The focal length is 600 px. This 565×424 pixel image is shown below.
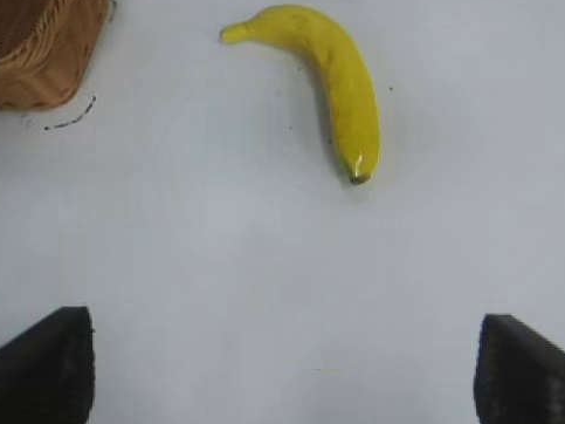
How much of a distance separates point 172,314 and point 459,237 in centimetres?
19.2

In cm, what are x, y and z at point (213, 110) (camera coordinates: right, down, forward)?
(-5.4, -7.9, 46.3)

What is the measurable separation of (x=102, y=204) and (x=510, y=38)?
0.338m

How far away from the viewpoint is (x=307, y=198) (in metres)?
0.417

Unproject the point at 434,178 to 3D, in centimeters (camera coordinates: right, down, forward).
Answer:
(10.5, -2.3, 41.5)

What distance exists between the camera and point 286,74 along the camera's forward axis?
475 mm

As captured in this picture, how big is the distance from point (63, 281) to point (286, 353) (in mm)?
157

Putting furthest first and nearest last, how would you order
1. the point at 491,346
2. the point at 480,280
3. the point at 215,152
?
the point at 215,152, the point at 480,280, the point at 491,346

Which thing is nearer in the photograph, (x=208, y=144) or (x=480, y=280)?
(x=480, y=280)

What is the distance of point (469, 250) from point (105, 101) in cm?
29.8

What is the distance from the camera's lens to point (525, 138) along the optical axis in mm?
424

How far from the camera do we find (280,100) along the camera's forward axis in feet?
1.518

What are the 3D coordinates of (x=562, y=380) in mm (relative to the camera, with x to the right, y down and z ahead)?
(43, 26, 93)

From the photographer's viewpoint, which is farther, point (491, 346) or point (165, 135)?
point (165, 135)

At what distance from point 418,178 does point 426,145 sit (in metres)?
0.029

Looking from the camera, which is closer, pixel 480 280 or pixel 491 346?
pixel 491 346

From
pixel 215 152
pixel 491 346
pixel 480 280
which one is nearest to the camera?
pixel 491 346

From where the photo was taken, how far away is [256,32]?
486 mm

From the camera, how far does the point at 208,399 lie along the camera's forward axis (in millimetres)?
357

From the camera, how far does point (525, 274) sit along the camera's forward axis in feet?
1.234

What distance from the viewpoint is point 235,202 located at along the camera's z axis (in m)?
0.421

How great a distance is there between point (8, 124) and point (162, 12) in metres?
0.160

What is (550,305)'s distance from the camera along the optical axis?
36.5 centimetres
